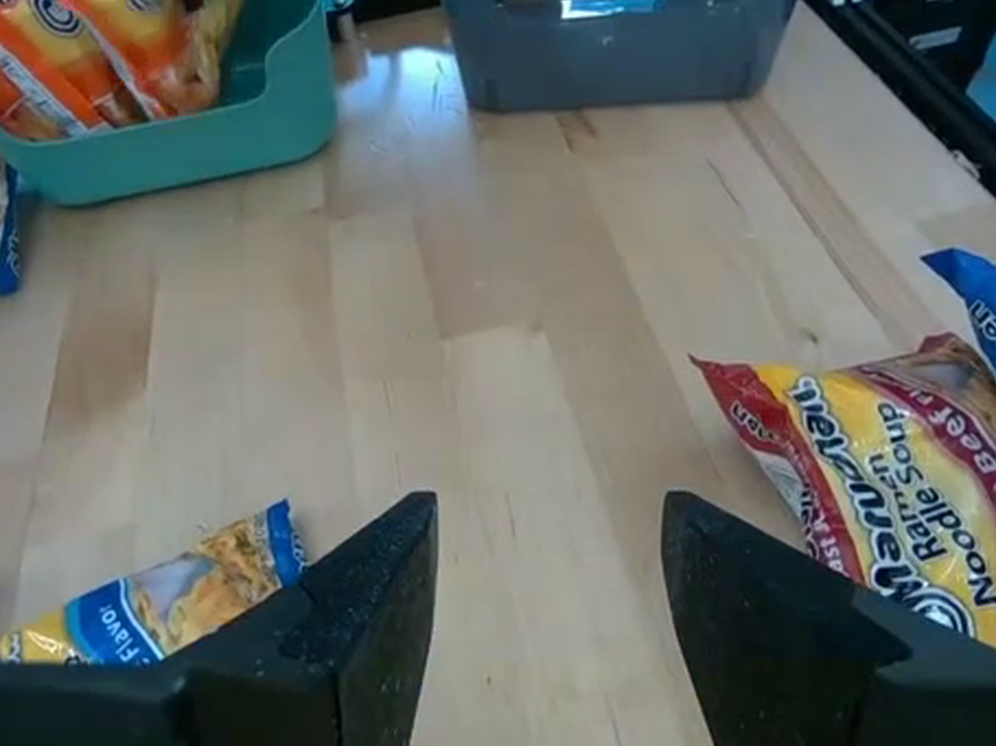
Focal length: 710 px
> Would the blue-and-yellow packet at (158,607) get closer to the centre if the camera's view shifted right?
no
> Would a person facing the camera need to reach to their right to get the blue-and-yellow packet at (158,607)?
yes
> Suppose the photo fades out column by column, beginning on the right. Is the maroon packet at (913,508) gone before the middle of the picture?
yes
